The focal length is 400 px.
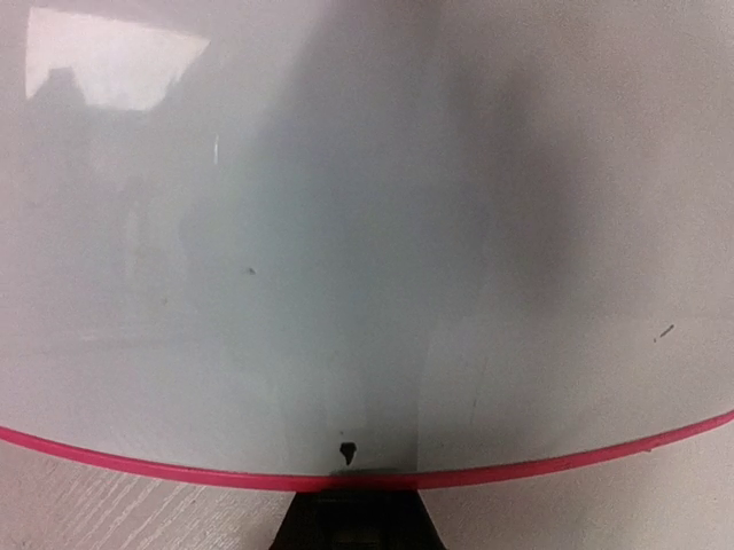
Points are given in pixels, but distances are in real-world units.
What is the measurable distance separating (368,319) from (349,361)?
0.038 ft

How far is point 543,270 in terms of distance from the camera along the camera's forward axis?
10.1cm

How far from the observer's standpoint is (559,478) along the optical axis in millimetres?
99

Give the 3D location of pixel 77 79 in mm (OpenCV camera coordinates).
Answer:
(-85, -59, 88)

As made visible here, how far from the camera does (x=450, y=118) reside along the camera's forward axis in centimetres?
9.6

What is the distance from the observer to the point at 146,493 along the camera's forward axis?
9.3cm

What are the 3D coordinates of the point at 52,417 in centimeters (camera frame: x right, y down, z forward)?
(-9.1, 4.2, 8.8)

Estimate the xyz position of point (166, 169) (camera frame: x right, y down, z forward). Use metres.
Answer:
(-0.050, -0.028, 0.094)

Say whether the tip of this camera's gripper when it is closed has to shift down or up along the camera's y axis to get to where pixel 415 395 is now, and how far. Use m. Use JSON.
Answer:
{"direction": "up", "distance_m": 0.021}

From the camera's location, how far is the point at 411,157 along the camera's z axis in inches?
3.80

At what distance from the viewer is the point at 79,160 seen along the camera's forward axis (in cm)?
9.3

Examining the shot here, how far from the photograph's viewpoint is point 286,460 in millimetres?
93

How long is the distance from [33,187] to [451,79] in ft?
0.421

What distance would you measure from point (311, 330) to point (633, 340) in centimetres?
9.9

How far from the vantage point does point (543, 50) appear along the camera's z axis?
0.093 metres

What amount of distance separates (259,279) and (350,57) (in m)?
0.062

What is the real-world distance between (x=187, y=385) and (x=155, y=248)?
0.037 m

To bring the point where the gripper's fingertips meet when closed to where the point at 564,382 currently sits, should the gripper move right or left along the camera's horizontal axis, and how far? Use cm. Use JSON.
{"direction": "right", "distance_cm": 5.7}

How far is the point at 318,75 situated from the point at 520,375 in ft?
0.315

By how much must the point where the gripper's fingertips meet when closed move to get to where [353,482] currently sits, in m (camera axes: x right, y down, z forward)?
(-0.003, 0.002, -0.002)

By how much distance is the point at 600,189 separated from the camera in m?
0.098

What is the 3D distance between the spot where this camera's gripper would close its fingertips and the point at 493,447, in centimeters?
3.5
